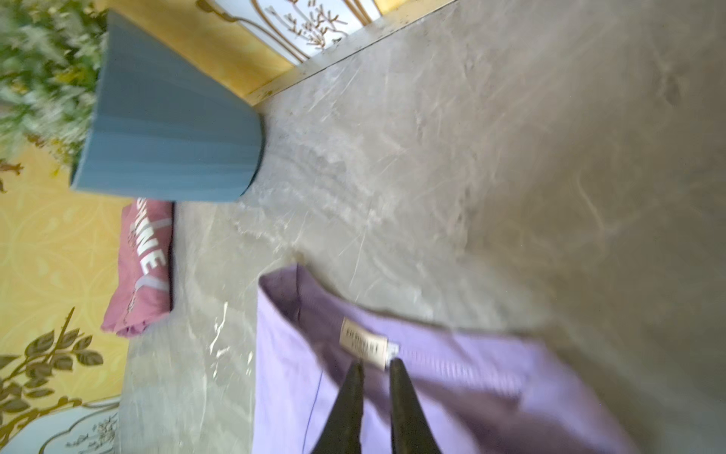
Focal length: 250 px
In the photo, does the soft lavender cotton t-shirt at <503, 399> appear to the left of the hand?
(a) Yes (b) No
b
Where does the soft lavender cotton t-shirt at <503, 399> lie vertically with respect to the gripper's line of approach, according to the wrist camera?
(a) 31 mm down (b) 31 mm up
a
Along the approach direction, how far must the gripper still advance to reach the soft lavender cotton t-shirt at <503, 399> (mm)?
10 mm
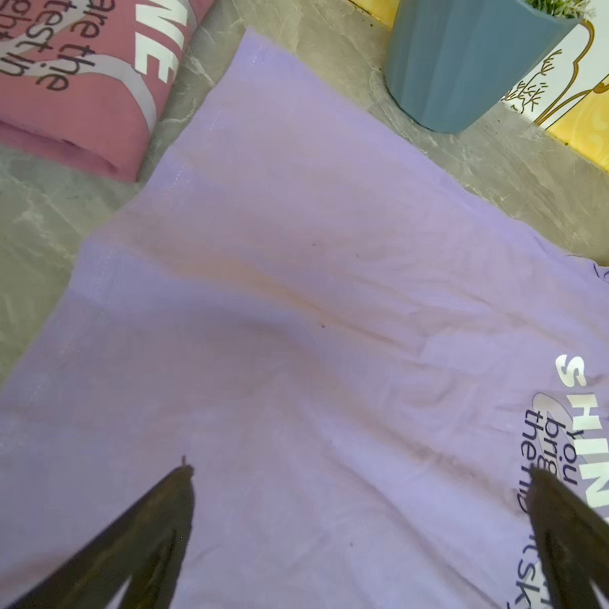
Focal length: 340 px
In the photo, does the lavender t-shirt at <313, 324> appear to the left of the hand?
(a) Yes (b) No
a
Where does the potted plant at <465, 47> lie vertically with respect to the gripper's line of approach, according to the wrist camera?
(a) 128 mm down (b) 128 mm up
b
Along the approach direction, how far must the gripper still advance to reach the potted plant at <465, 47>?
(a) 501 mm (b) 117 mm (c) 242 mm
c
